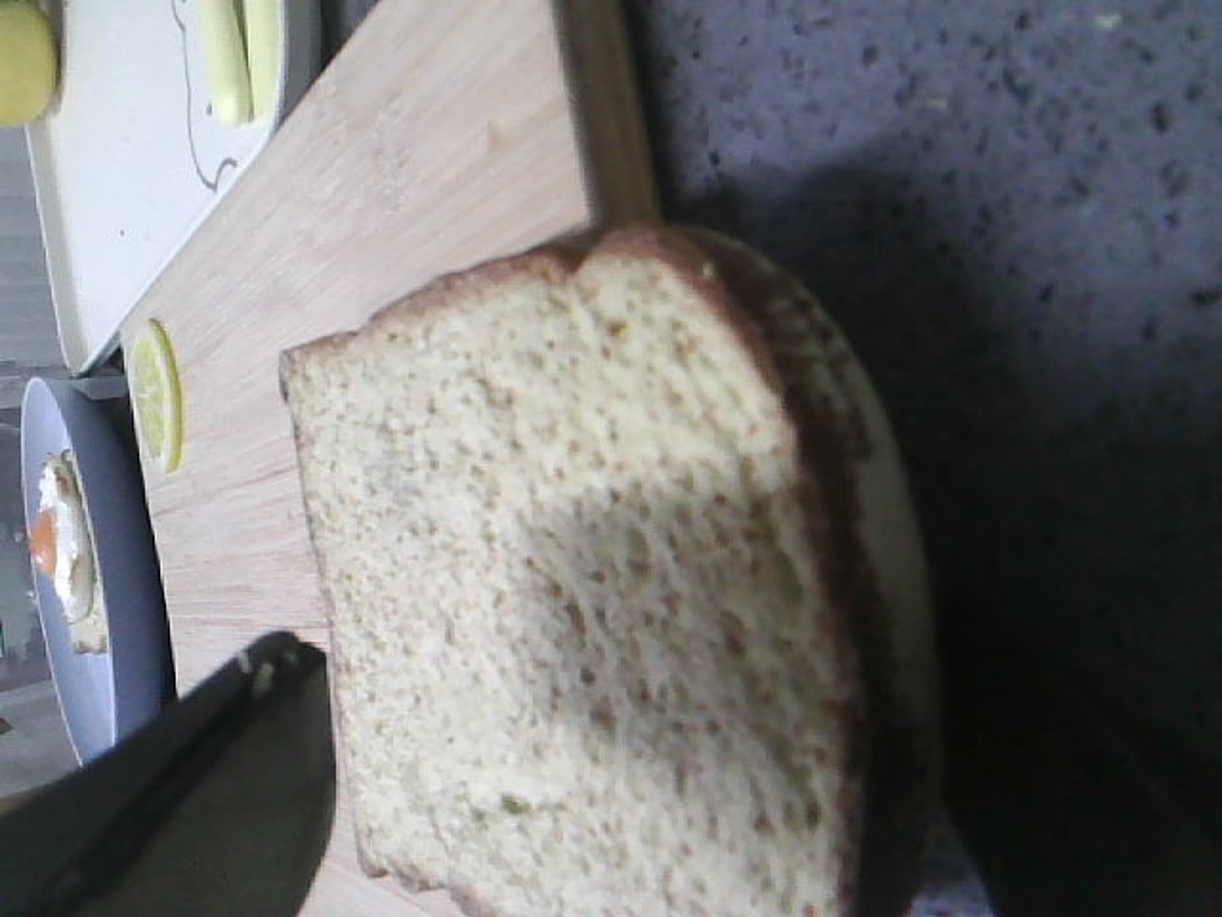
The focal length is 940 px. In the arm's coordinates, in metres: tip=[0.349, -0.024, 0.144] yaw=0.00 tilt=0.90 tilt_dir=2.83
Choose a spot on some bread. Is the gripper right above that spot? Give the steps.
Bread: at (596, 574)
Spot straight below the gripper: (664, 682)
Error right in the image ≈ -0.013 m
Error up in the image ≈ 0.012 m
Image right, in the arm's axes = (cos(yaw), sin(yaw)) = (cos(0.00), sin(0.00)) = (1.000, 0.000)
Image up, in the arm's axes = (-sin(yaw), cos(yaw)) = (0.000, 1.000)
Move = error right × image right + error up × image up = -0.013 × (1.000, 0.000) + 0.012 × (0.000, 1.000) = (-0.013, 0.012) m
New position = tip + move = (0.349, -0.024) + (-0.013, 0.012) = (0.336, -0.012) m
Distance to move = √((-0.013)² + 0.012²) = 0.018 m
Lined up (within 0.02 m)? 0.018 < 0.02, so yes
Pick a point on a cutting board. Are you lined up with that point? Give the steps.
Cutting board: at (468, 134)
Spot straight below the gripper: (664, 682)
Error right in the image ≈ -0.070 m
Error up in the image ≈ 0.081 m
Image right, in the arm's axes = (cos(yaw), sin(yaw)) = (cos(0.00), sin(0.00)) = (1.000, 0.000)
Image up, in the arm's axes = (-sin(yaw), cos(yaw)) = (0.000, 1.000)
Move = error right × image right + error up × image up = -0.070 × (1.000, 0.000) + 0.081 × (0.000, 1.000) = (-0.070, 0.081) m
New position = tip + move = (0.349, -0.024) + (-0.070, 0.081) = (0.279, 0.057) m
Distance to move = √((-0.070)² + 0.081²) = 0.107 m
Lined up (within 0.02 m)? 0.107 ≥ 0.02, so no
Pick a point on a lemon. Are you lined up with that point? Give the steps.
Lemon: at (149, 354)
Spot straight below the gripper: (664, 682)
Error right in the image ≈ -0.303 m
Error up in the image ≈ 0.039 m
Image right, in the arm's axes = (cos(yaw), sin(yaw)) = (cos(0.00), sin(0.00)) = (1.000, 0.000)
Image up, in the arm's axes = (-sin(yaw), cos(yaw)) = (0.000, 1.000)
Move = error right × image right + error up × image up = -0.303 × (1.000, 0.000) + 0.039 × (0.000, 1.000) = (-0.303, 0.039) m
New position = tip + move = (0.349, -0.024) + (-0.303, 0.039) = (0.046, 0.015) m
Distance to move = √((-0.303)² + 0.039²) = 0.305 m
Lined up (within 0.02 m)? 0.305 ≥ 0.02, so no
